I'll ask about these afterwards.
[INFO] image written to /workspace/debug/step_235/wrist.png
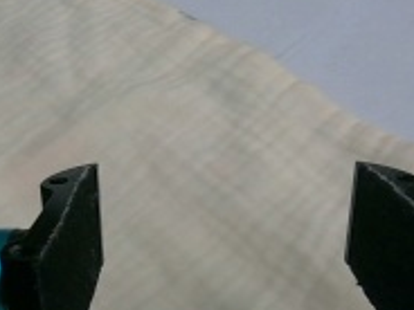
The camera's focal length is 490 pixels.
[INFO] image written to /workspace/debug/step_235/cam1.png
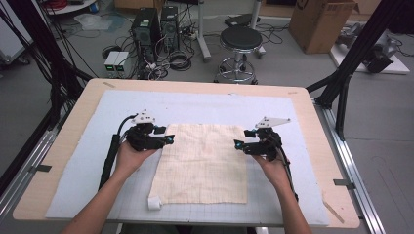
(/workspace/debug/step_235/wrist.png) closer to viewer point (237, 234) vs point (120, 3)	point (237, 234)
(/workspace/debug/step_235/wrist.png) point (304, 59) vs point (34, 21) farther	point (34, 21)
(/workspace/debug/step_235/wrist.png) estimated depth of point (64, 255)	7.8 centimeters
